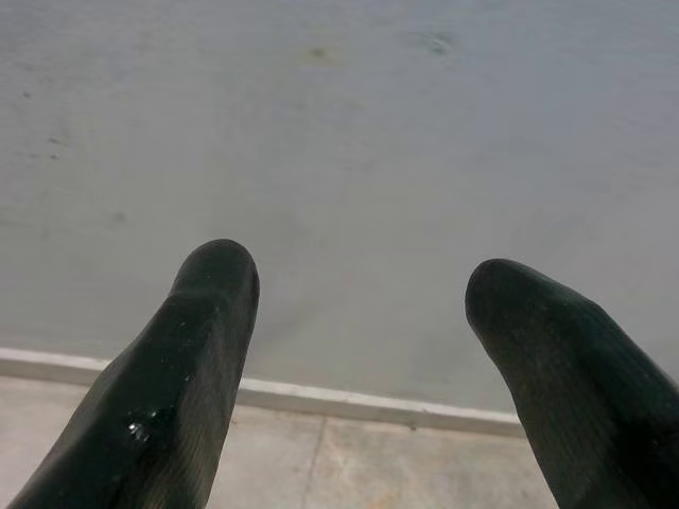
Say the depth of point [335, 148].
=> 352 mm.
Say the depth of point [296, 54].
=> 292 mm.
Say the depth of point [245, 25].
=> 279 mm.
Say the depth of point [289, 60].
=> 296 mm.
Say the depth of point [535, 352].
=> 77 mm.
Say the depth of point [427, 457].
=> 841 mm.
